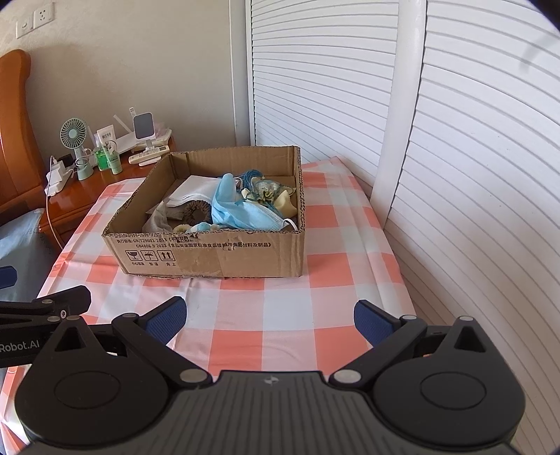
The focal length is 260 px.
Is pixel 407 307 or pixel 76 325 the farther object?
pixel 407 307

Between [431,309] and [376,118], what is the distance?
362mm

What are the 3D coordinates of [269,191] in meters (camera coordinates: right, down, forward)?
(-0.004, -0.074, 0.398)

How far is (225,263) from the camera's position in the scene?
305mm

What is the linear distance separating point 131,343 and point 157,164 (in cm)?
42.9

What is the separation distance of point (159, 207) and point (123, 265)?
3.88 inches

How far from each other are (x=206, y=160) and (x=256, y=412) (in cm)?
48.5

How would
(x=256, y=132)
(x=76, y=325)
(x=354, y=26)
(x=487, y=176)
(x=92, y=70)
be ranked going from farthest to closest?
(x=256, y=132), (x=92, y=70), (x=354, y=26), (x=487, y=176), (x=76, y=325)

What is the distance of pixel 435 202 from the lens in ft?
1.072

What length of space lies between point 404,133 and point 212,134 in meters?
0.876

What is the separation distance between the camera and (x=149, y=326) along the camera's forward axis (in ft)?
0.305

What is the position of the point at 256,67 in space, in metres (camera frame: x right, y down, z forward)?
(-0.056, -0.636, 0.814)

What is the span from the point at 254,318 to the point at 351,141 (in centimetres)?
42.2

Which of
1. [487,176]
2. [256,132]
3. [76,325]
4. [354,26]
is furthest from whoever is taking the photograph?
[256,132]

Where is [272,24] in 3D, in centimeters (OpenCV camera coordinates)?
(0.0, -66.5, 60.6)

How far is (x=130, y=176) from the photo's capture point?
0.674 metres

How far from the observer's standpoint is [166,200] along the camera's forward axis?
1.317 feet

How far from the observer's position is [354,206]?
1.434ft

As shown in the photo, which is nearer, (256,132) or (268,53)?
(268,53)

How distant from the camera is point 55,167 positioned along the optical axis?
623mm

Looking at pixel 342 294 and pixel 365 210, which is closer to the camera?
pixel 342 294

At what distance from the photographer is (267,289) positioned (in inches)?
12.53

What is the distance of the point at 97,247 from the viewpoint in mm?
377
